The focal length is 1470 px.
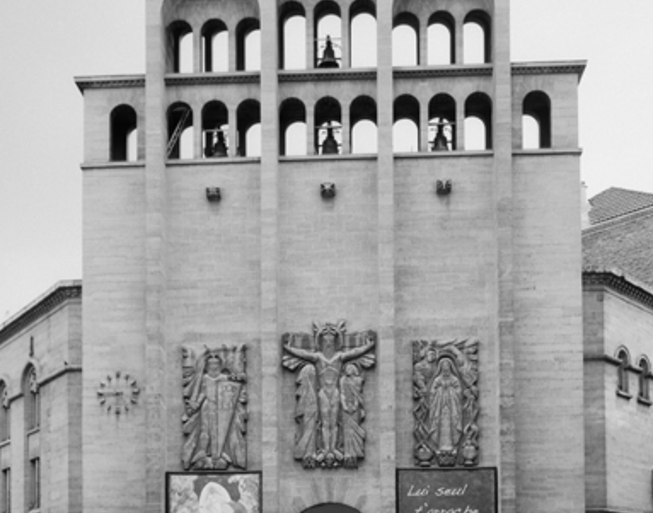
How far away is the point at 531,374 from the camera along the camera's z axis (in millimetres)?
49290

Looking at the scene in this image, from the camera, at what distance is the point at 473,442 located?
48.0 m

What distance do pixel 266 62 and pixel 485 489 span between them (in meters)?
16.0

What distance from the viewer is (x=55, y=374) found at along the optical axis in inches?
2133

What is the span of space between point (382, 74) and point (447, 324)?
8.74 meters

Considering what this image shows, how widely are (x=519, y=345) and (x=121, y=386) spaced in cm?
1353

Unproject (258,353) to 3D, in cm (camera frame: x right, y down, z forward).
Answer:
(-228, 325, 4921)

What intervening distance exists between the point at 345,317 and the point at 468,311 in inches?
161

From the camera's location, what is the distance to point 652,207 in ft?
210

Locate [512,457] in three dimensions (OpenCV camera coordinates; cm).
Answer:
(607, 657, 4813)

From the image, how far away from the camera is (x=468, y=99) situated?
5091 centimetres

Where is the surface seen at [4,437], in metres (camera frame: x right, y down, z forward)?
(-13.17, 7.39, 60.06)

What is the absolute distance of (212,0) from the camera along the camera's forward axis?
5204 cm

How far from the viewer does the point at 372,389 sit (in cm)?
4862

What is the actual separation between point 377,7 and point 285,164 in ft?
20.4

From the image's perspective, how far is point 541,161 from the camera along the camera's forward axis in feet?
164

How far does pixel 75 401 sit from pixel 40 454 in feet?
13.5

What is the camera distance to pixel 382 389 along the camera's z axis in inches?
1902
